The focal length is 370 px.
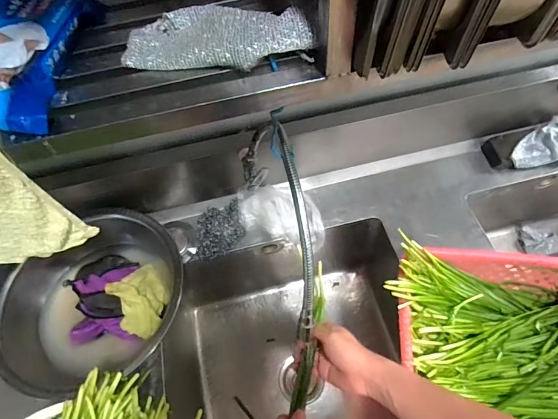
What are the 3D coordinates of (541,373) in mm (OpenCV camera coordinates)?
(422, 263, 589)

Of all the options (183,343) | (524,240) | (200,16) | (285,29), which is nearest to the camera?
(285,29)

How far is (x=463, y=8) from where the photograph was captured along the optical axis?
0.290 m

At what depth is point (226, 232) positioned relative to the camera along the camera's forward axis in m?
0.778

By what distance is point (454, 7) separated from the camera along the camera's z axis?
0.973ft

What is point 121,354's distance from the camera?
821 millimetres

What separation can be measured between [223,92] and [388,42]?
0.156 m

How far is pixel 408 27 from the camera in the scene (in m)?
0.288

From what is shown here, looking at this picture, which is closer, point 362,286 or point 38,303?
point 38,303

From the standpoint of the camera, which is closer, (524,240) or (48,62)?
(48,62)

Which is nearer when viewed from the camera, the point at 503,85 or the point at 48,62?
the point at 48,62

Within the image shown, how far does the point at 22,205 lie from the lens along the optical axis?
1.283ft

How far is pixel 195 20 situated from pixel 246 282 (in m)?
0.750

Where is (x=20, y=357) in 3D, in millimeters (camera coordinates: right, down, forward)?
(-483, 276, 685)

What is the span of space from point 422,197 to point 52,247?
0.725 meters

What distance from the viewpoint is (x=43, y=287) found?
739 millimetres

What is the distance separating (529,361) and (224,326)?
2.221 ft

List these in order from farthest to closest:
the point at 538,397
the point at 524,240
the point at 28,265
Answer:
the point at 524,240
the point at 28,265
the point at 538,397

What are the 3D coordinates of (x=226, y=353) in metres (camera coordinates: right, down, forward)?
(-0.138, 0.374, 0.955)

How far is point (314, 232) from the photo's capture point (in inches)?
32.40

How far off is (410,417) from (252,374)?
0.593 meters

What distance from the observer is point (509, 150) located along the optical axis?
858 millimetres

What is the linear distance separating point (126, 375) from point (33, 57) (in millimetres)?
482
